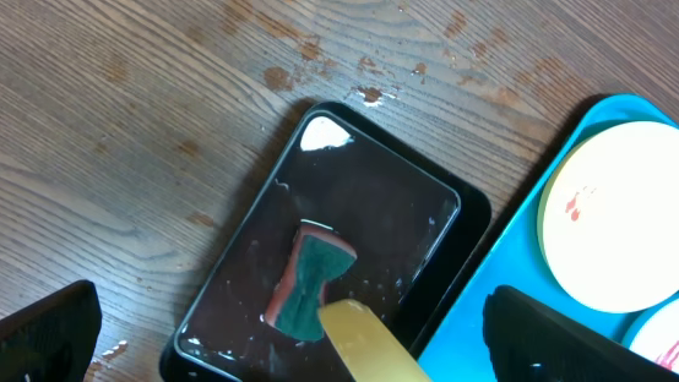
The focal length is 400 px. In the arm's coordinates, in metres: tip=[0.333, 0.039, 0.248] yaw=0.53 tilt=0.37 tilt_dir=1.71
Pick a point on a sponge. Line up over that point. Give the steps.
Sponge: pixel (322, 257)
Going straight down, the gripper lands at: (248, 167)
Error right in the image ≈ 0.062 m
Error up in the image ≈ -0.074 m
Image right, in the arm's axes = (cos(yaw), sin(yaw)) = (cos(0.53), sin(0.53)) = (0.863, 0.506)
Image up, in the arm's axes = (-sin(yaw), cos(yaw)) = (-0.506, 0.863)
Move = error right · image right + error up · image up = 0.062 · (0.863, 0.506) + (-0.074) · (-0.506, 0.863) = (0.091, -0.032) m
Goal = tip + move = (0.333, 0.039) + (0.091, -0.032) = (0.424, 0.007) m
Length of the move = √(0.091² + (-0.032)²) = 0.096 m
Already lined up (within 0.02 m)? 0.096 ≥ 0.02, so no
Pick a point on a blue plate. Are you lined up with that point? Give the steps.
Blue plate: pixel (456, 358)
Going straight down, the gripper lands at: (248, 167)
Error right in the image ≈ 0.205 m
Error up in the image ≈ -0.193 m
Image right, in the arm's axes = (cos(yaw), sin(yaw)) = (cos(0.53), sin(0.53)) = (0.863, 0.506)
Image up, in the arm's axes = (-sin(yaw), cos(yaw)) = (-0.506, 0.863)
Move = error right · image right + error up · image up = 0.205 · (0.863, 0.506) + (-0.193) · (-0.506, 0.863) = (0.275, -0.063) m
Goal = tip + move = (0.333, 0.039) + (0.275, -0.063) = (0.608, -0.024) m
Length of the move = √(0.275² + (-0.063)²) = 0.282 m
Lined up (within 0.02 m)? 0.282 ≥ 0.02, so no
